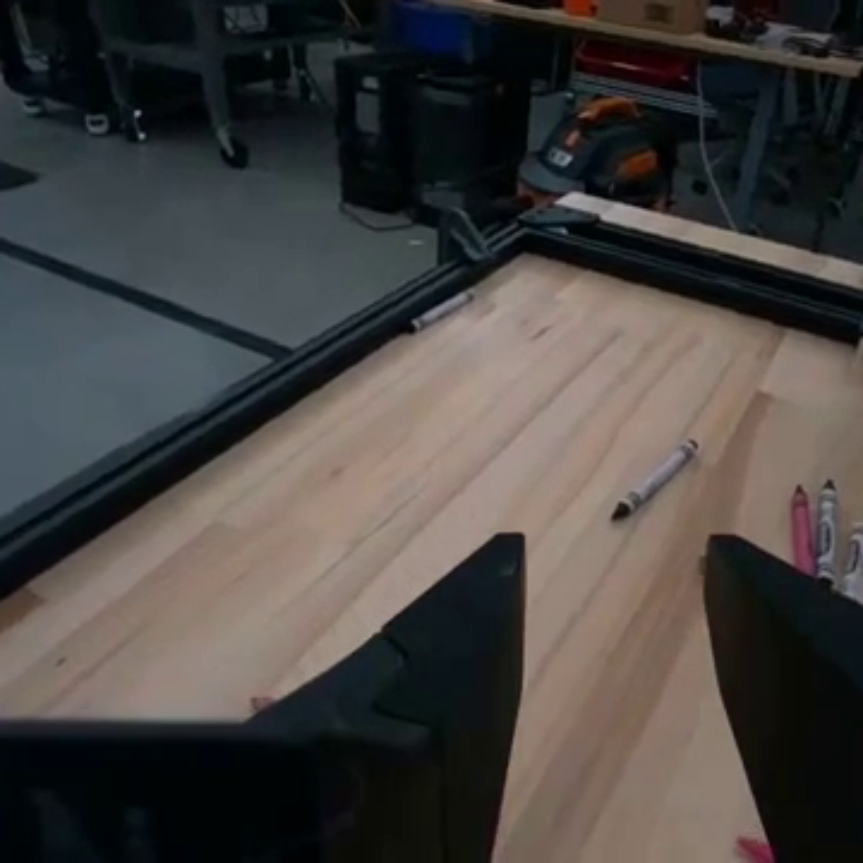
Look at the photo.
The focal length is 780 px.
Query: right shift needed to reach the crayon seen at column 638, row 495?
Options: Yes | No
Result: Yes
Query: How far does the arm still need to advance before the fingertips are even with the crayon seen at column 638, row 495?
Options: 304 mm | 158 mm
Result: 304 mm
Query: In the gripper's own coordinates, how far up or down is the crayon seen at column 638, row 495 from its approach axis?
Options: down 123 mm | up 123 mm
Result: down 123 mm
